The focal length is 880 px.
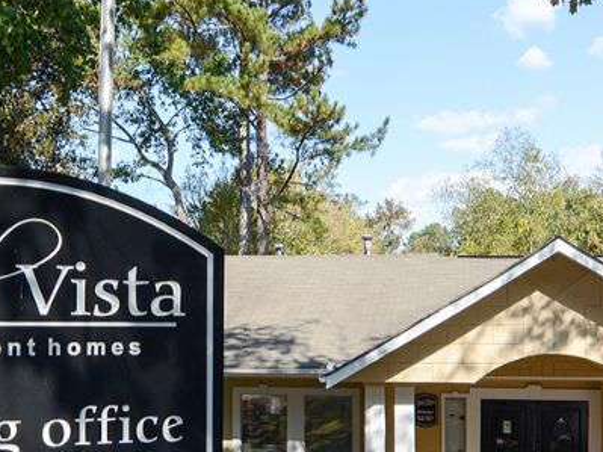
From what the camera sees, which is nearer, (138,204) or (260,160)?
(138,204)

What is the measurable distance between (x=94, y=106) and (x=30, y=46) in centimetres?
1482

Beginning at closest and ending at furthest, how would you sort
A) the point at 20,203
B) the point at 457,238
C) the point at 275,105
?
the point at 20,203
the point at 275,105
the point at 457,238

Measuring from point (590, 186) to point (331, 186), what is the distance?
11420 millimetres

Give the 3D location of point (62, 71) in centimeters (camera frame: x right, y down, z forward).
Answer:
(-379, -243, 1394)

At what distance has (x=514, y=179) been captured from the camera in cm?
4150

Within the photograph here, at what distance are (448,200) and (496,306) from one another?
101ft

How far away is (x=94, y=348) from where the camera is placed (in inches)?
159

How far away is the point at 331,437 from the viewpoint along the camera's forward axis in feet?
52.1

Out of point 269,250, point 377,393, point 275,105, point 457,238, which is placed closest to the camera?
point 377,393

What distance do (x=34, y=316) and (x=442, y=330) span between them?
33.4 feet

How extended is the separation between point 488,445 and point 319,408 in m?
3.03

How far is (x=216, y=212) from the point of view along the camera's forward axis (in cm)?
3160

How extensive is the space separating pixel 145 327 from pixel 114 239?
444mm

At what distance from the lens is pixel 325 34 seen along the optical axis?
27.2 meters

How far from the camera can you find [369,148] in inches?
1136

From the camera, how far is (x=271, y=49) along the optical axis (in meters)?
26.3

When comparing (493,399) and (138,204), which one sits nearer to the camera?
(138,204)

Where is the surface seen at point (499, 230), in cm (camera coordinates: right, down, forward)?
(861, 24, 3927)

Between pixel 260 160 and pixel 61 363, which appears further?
pixel 260 160

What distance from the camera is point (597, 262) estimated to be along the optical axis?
13.1 m

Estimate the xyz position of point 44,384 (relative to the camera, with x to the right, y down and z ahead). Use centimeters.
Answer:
(-115, 71, 388)

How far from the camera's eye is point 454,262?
20351 millimetres
